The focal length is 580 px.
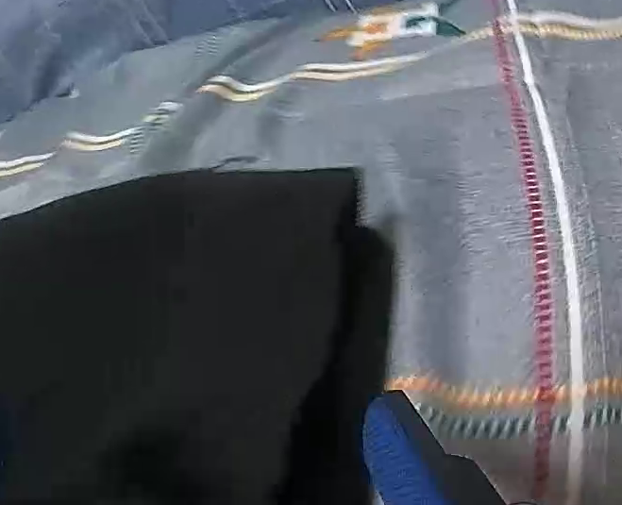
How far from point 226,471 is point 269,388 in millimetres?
28

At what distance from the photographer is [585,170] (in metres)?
0.202

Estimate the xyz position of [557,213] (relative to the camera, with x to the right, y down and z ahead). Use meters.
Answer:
(0.089, -0.013, 0.194)

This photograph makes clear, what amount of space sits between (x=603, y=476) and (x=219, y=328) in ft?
0.420

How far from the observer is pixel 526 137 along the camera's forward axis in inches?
8.77

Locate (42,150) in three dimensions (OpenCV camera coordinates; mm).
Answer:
(-188, -73, 374)

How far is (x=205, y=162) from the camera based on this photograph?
279 millimetres

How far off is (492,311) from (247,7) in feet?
1.122

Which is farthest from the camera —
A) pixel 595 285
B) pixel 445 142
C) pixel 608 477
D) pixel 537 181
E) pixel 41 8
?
pixel 41 8

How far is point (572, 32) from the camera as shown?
26.1 cm

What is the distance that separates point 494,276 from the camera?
0.188 metres

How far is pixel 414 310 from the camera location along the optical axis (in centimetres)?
19.0

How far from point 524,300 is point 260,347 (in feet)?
0.281

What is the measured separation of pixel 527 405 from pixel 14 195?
313mm

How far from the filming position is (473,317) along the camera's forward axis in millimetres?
181

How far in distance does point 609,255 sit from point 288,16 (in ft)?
1.059

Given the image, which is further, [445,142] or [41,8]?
[41,8]

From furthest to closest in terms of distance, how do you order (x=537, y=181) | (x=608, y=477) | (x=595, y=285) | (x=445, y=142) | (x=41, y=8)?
1. (x=41, y=8)
2. (x=445, y=142)
3. (x=537, y=181)
4. (x=595, y=285)
5. (x=608, y=477)

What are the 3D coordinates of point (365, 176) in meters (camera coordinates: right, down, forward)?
(0.023, -0.031, 0.239)

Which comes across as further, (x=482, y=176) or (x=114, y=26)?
(x=114, y=26)

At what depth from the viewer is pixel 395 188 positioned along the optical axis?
22.9 centimetres

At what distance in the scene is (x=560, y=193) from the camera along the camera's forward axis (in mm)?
199

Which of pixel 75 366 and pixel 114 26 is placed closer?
pixel 75 366
